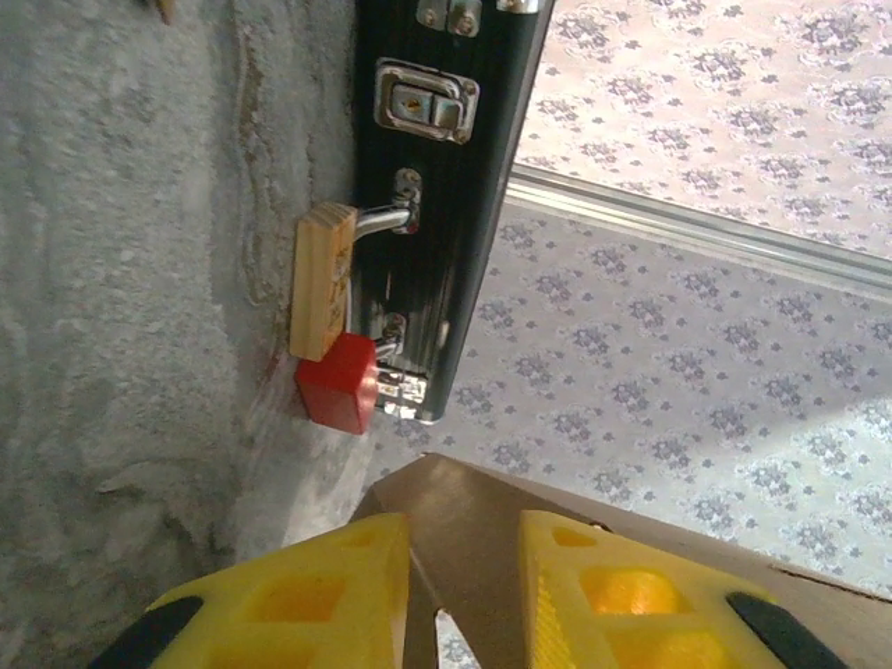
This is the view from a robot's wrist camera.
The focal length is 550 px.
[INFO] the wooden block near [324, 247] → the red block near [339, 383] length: 2.8 in
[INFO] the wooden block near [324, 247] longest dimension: 2.6 in
